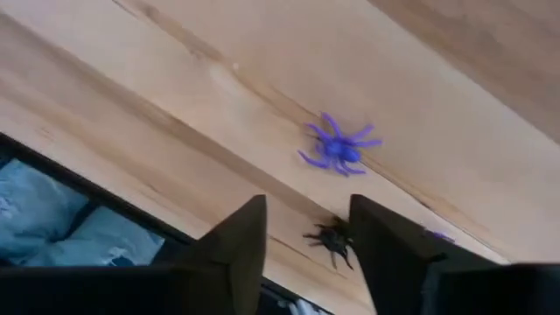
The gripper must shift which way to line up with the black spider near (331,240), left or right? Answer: right
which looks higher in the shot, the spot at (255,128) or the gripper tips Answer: the spot at (255,128)
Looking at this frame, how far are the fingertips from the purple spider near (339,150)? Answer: approx. 2.9 cm
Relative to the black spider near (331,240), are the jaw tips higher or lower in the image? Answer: higher
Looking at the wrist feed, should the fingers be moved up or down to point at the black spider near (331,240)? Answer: down
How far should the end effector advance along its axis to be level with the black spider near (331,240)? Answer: approx. 4.1 cm
